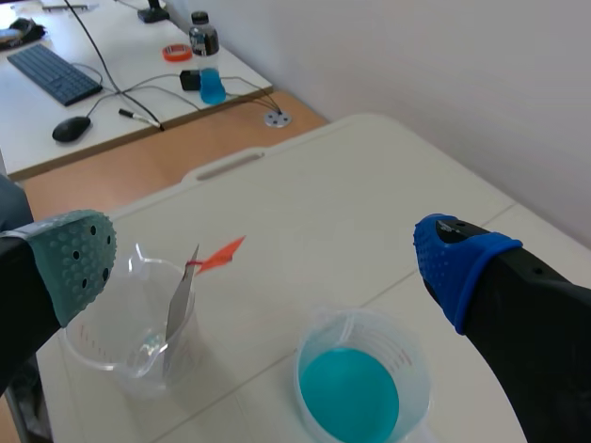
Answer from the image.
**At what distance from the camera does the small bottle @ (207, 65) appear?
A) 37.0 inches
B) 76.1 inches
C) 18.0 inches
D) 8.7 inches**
A)

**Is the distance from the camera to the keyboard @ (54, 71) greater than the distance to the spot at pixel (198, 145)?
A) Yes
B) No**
A)

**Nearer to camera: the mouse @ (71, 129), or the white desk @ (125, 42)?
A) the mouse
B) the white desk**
A)

